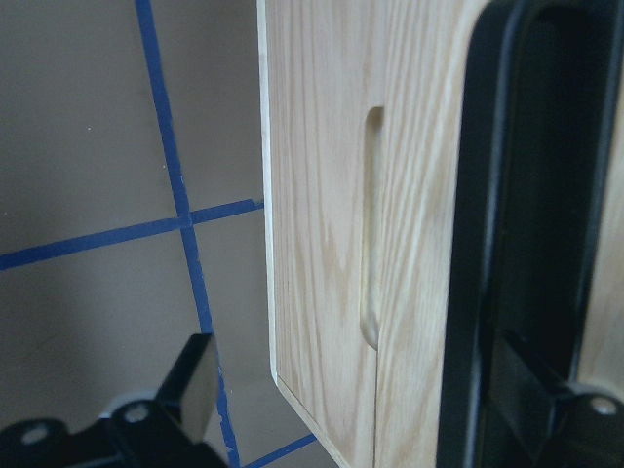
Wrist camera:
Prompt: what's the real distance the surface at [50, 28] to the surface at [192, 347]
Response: around 9.2 in

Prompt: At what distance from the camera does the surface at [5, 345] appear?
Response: around 11.3 in

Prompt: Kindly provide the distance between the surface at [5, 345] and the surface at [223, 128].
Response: around 7.8 in

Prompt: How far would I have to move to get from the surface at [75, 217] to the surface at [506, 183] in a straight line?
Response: around 10.5 in

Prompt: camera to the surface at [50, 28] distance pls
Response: around 10.3 in

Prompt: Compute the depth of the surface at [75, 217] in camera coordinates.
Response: around 11.4 in

